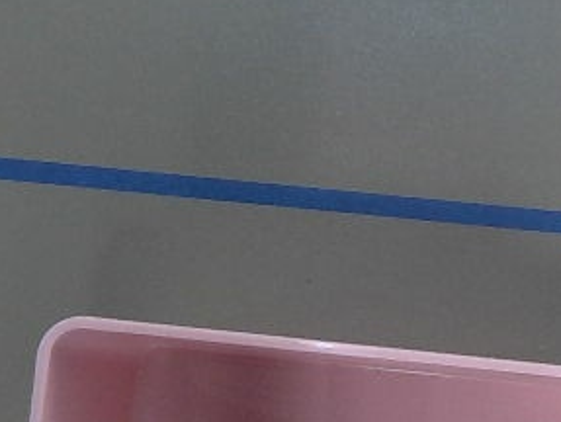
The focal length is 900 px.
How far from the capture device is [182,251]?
16.86 inches

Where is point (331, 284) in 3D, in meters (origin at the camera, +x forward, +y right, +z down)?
(0.420, 0.024, 0.034)

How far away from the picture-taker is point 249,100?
1.426 ft

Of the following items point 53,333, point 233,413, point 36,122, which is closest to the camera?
point 53,333

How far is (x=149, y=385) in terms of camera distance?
417mm

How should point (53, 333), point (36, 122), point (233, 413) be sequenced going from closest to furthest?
point (53, 333) → point (233, 413) → point (36, 122)

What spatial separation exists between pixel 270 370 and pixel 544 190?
0.153 meters

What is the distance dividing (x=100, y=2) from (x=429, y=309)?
0.212m

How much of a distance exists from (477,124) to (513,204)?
0.041m

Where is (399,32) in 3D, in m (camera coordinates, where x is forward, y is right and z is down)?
(0.432, 0.057, -0.084)

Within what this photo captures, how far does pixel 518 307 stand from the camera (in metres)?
0.410

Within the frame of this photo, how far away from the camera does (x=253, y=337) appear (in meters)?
0.319

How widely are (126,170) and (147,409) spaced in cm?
11.2

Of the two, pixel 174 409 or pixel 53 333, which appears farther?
pixel 174 409

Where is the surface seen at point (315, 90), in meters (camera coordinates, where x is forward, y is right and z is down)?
(0.432, 0.017, -0.056)

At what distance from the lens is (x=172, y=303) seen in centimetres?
42.6

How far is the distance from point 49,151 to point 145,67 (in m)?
0.060

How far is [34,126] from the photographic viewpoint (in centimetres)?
44.3

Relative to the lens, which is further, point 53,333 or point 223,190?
point 223,190

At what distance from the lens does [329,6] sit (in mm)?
437

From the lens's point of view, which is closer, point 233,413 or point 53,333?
point 53,333

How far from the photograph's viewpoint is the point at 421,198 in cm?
42.1

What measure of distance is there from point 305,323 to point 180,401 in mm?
68
